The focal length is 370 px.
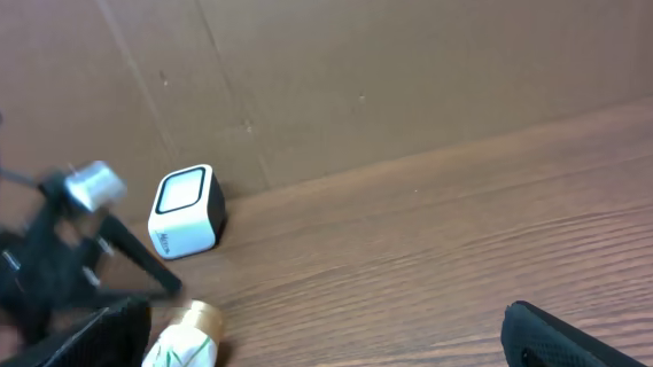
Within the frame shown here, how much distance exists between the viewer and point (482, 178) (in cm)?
49.5

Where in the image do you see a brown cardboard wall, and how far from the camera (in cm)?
(422,70), 57.3 cm

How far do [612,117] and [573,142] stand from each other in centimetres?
9.6

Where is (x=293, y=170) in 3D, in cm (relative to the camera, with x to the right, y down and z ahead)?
(-5.8, -2.3, 65.3)

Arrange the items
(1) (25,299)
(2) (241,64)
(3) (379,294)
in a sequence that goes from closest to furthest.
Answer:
(1) (25,299)
(3) (379,294)
(2) (241,64)

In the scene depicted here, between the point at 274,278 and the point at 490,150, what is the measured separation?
14.54 inches

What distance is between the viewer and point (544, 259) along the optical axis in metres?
0.339

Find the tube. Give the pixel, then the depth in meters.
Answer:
(178, 356), 0.290 meters

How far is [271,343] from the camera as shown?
0.342 m

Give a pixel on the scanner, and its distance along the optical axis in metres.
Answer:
(186, 211), 0.512 metres

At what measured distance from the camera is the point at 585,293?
0.968ft

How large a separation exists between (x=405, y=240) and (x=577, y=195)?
194 mm

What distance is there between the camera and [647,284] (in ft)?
0.939

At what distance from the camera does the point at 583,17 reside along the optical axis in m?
0.534

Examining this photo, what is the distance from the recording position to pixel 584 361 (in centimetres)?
6.6

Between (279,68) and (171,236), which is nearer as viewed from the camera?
(171,236)

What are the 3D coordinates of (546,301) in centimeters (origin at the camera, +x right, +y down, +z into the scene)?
(17.8, 9.5, 29.9)

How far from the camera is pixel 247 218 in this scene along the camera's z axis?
0.584 meters

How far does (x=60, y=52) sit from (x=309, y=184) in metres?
0.445

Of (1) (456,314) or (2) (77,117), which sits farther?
(2) (77,117)
